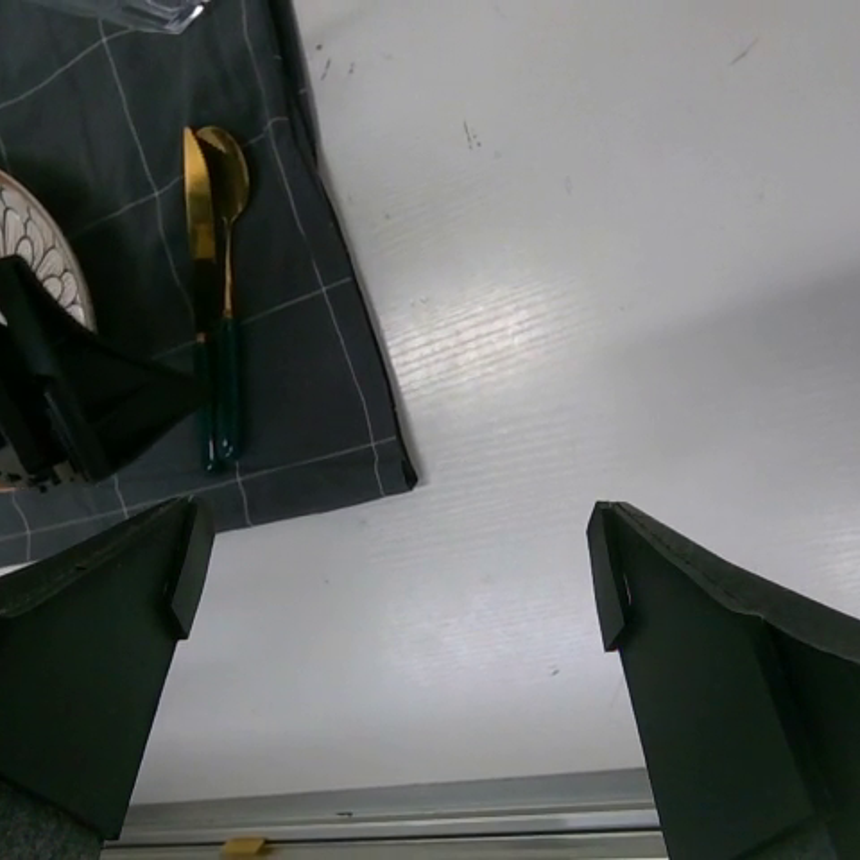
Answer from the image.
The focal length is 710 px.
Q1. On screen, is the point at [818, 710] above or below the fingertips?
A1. Below

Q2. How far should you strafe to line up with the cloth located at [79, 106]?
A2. Left 199 millimeters

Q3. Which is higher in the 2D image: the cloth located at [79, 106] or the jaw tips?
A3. The cloth located at [79, 106]

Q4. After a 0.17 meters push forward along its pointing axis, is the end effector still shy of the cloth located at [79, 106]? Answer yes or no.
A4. Yes

